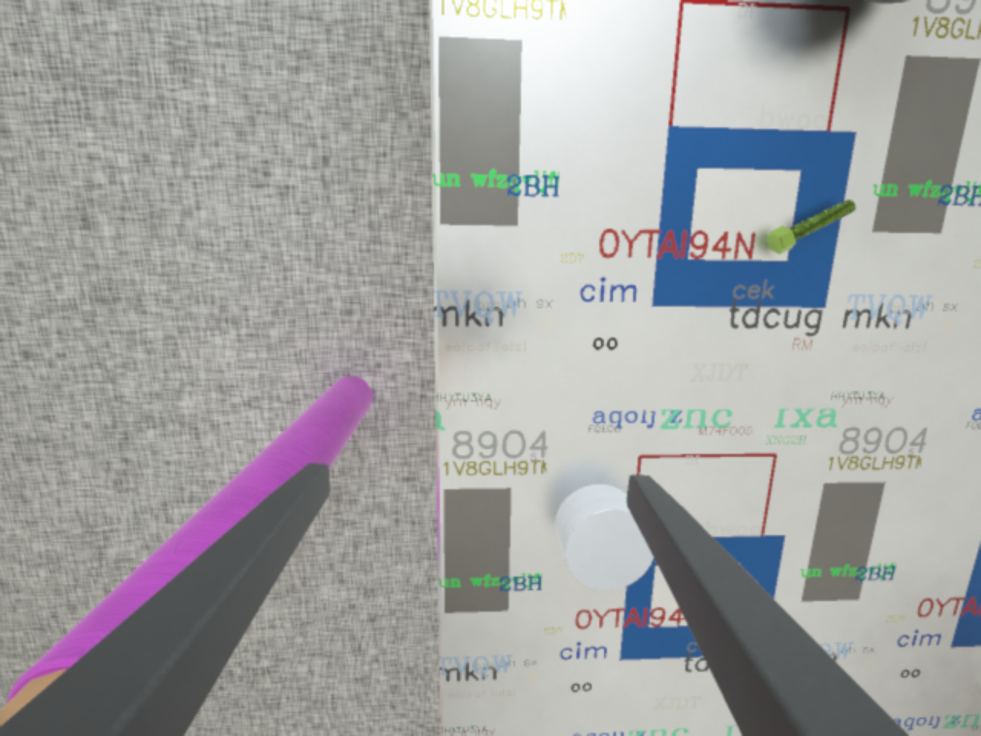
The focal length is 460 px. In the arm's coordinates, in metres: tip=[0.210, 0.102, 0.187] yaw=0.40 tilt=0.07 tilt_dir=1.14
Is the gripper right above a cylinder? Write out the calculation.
Cylinder: pixel (601, 538)
Spot straight below the gripper: (470, 362)
Error right in the picture ≈ 0.079 m
Error up in the picture ≈ -0.096 m
Picture right, in the arm's axes = (cos(yaw), sin(yaw)) = (cos(0.40), sin(0.40)) = (0.921, 0.389)
Picture up, in the arm's axes = (-sin(yaw), cos(yaw)) = (-0.389, 0.921)
Move = error right × picture right + error up × picture up = 0.079 × (0.921, 0.389) + (-0.096) × (-0.389, 0.921) = (0.110, -0.058) m
New position = tip + move = (0.210, 0.102) + (0.110, -0.058) = (0.320, 0.044) m
Length of the move = √(0.110² + (-0.058)²) = 0.124 m
Lined up (within 0.02 m)? 0.124 ≥ 0.02, so no
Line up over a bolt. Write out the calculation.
Bolt: pixel (788, 235)
Spot straight below the gripper: (470, 362)
Error right in the picture ≈ 0.172 m
Error up in the picture ≈ 0.078 m
Picture right, in the arm's axes = (cos(yaw), sin(yaw)) = (cos(0.40), sin(0.40)) = (0.921, 0.389)
Picture up, in the arm's axes = (-sin(yaw), cos(yaw)) = (-0.389, 0.921)
Move = error right × picture right + error up × picture up = 0.172 × (0.921, 0.389) + 0.078 × (-0.389, 0.921) = (0.128, 0.139) m
New position = tip + move = (0.210, 0.102) + (0.128, 0.139) = (0.338, 0.241) m
Length of the move = √(0.128² + 0.139²) = 0.189 m
Lined up to begin with (within 0.02 m)? 0.189 ≥ 0.02, so no
